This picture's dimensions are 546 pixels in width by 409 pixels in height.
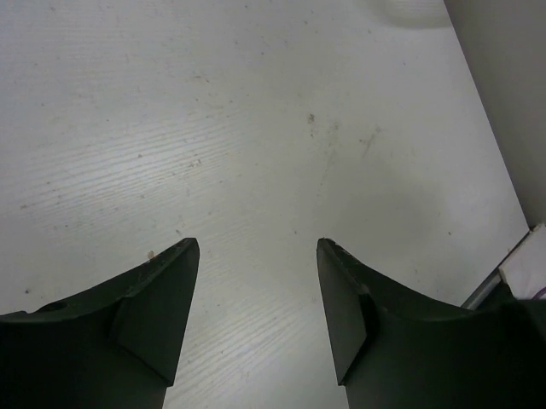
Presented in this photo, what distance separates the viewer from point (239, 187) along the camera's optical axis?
271mm

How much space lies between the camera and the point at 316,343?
0.285m

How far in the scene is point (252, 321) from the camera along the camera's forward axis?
0.257m

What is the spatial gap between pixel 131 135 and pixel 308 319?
0.667 feet

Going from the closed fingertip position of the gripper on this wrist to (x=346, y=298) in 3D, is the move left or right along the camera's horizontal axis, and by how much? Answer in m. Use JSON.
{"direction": "right", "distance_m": 0.028}

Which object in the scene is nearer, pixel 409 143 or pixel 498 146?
pixel 409 143

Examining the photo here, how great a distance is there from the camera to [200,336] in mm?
233

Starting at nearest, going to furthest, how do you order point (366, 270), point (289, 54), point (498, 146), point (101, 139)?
point (366, 270)
point (101, 139)
point (289, 54)
point (498, 146)

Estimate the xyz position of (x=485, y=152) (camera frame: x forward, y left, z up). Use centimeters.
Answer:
(51.3, -34.0, 8.9)

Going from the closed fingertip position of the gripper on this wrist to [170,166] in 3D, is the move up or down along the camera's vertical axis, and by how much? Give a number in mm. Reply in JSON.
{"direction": "up", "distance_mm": 48}

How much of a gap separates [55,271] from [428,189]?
0.398 meters

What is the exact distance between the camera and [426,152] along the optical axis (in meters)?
0.425

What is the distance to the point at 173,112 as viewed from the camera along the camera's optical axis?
0.253 m

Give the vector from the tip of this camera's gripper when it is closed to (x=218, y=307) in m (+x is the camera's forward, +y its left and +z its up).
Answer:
(0.095, 0.030, -0.056)

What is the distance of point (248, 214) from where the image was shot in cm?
27.2

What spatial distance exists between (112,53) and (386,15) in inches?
14.26

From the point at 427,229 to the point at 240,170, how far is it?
0.833ft

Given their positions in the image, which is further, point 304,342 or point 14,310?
point 304,342

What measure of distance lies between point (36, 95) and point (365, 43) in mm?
349

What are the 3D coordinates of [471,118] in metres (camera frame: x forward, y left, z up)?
(0.508, -0.316, 0.139)

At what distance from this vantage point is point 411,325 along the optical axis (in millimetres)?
54

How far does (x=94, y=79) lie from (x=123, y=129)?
0.125ft

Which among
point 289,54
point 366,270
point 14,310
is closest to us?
point 366,270

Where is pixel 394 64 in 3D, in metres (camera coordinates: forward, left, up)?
(0.422, -0.164, 0.186)

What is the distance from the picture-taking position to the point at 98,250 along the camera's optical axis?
0.210m

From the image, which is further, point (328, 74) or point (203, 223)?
point (328, 74)

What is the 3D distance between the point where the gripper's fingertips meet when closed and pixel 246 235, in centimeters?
11.8
